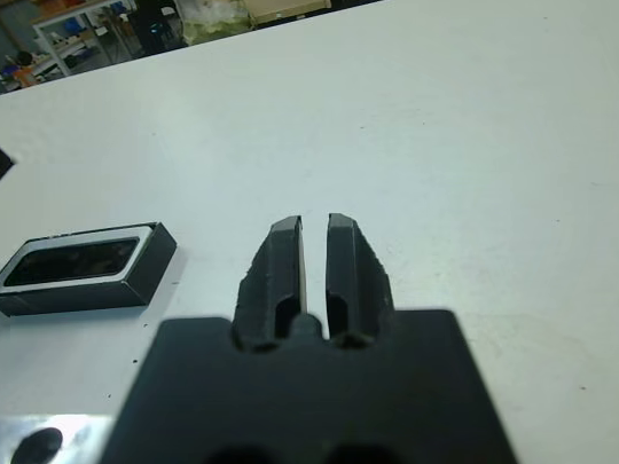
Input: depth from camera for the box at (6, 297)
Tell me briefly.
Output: The box at (6, 297) sits 20.4 cm from the camera.
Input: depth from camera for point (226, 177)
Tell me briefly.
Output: Point (226, 177) sits 28.0 cm from the camera.
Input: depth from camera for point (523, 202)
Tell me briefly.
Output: Point (523, 202) sits 18.6 cm from the camera.
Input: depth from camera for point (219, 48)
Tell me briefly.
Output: Point (219, 48) sits 58.5 cm from the camera.
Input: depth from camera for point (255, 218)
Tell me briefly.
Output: Point (255, 218) sits 23.3 cm from the camera.
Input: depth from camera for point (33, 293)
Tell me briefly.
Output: Point (33, 293) sits 20.0 cm from the camera.
